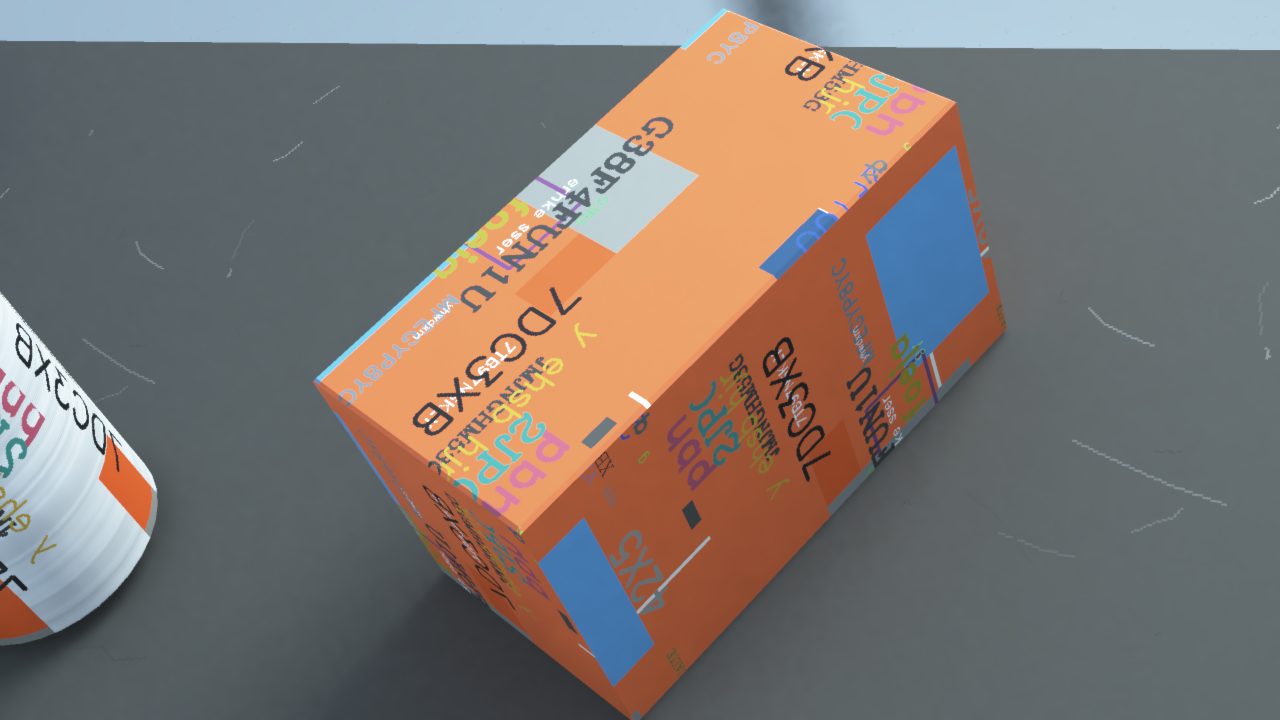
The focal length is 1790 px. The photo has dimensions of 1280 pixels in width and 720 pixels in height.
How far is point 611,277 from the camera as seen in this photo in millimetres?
353

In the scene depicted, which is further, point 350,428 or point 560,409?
point 350,428

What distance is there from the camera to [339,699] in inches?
15.68

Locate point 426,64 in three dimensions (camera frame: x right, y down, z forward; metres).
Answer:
(-0.065, -0.089, 0.541)

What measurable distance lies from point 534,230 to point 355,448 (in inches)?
4.09

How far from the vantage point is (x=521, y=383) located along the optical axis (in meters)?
0.34

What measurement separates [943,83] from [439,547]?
0.604 ft

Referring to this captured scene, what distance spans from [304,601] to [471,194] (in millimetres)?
132

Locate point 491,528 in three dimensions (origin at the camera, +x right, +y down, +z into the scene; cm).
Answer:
(-2.8, 3.2, 33.5)

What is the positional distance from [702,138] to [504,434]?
0.263 ft

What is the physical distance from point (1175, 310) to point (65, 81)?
376 mm

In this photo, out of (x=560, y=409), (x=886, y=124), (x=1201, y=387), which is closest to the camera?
(x=560, y=409)

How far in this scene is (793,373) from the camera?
357mm

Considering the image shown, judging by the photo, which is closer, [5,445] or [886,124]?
[886,124]

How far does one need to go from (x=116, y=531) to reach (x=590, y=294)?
14.8 centimetres

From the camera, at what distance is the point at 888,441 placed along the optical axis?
0.39m

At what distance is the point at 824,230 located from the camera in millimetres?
345

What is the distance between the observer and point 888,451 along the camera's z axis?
0.40 m

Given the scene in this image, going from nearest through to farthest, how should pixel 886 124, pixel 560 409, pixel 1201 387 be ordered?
pixel 560 409, pixel 886 124, pixel 1201 387

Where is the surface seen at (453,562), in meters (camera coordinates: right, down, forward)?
(-0.041, 0.044, 0.393)

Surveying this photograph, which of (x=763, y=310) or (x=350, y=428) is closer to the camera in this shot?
(x=763, y=310)

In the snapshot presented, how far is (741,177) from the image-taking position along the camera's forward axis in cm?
36.1

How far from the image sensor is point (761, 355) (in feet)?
1.14
